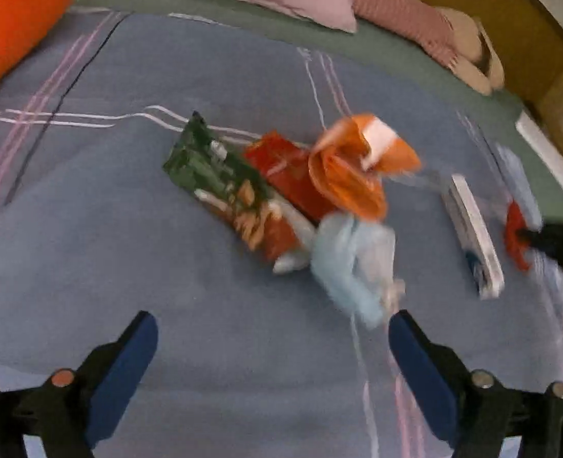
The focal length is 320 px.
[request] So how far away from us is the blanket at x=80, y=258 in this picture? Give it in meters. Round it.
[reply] 0.18
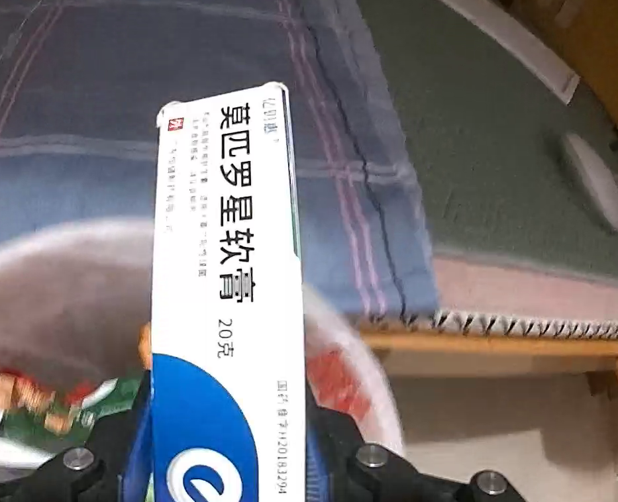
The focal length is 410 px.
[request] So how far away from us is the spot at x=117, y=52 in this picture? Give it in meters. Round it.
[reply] 0.39
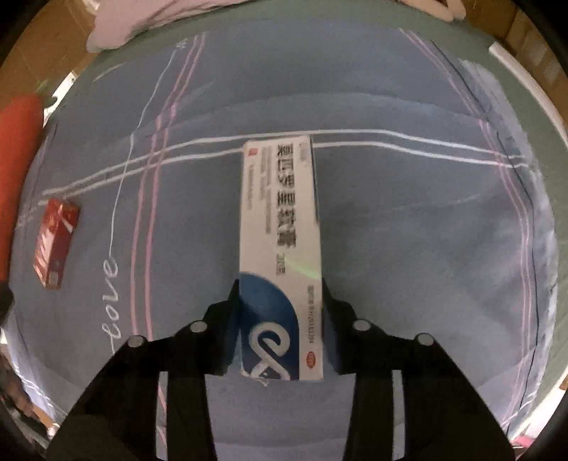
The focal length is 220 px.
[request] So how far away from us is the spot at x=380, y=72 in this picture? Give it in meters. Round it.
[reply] 0.17
